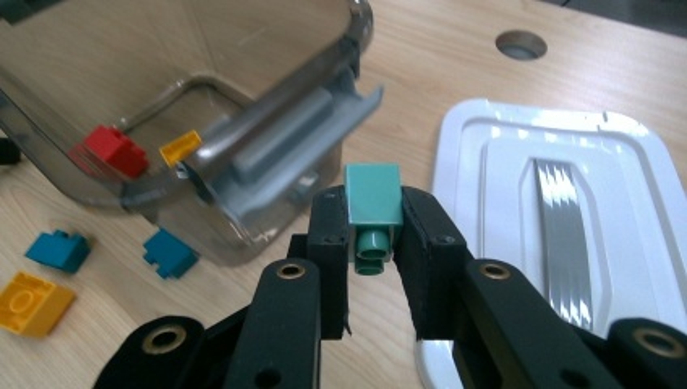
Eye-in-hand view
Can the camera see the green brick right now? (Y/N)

Y

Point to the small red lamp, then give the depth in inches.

I can't answer that: there isn't a small red lamp in the photo.

